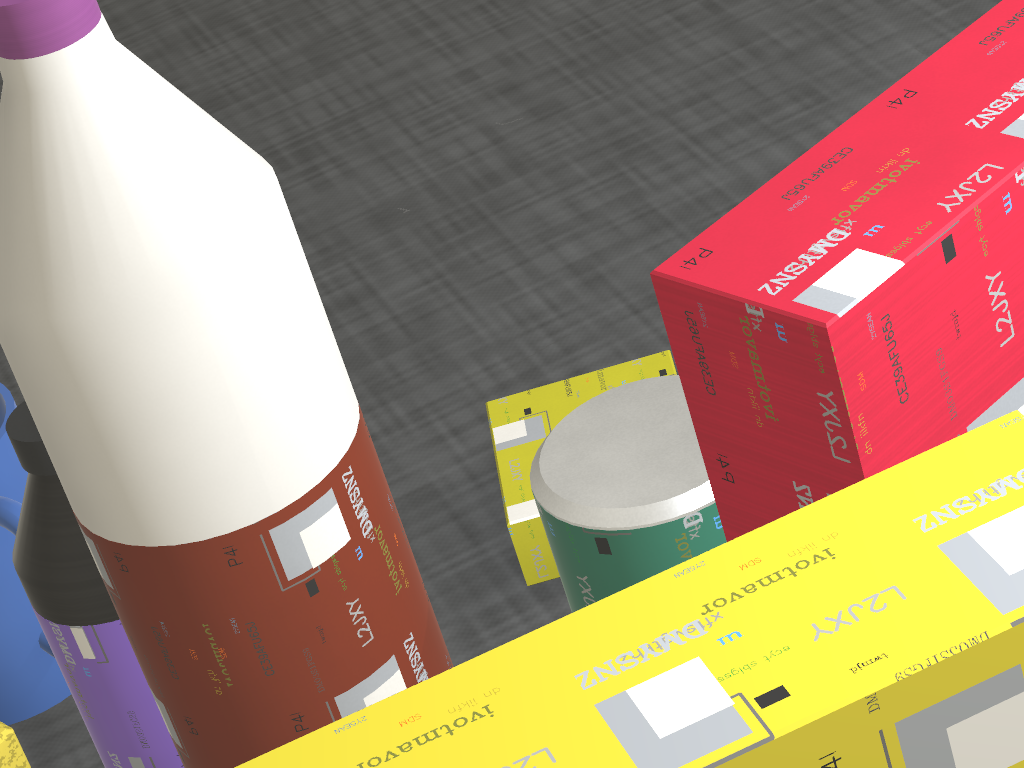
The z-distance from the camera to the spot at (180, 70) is 145.3 cm.
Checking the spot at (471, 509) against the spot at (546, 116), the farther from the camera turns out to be the spot at (546, 116).
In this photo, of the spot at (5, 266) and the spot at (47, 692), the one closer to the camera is the spot at (5, 266).
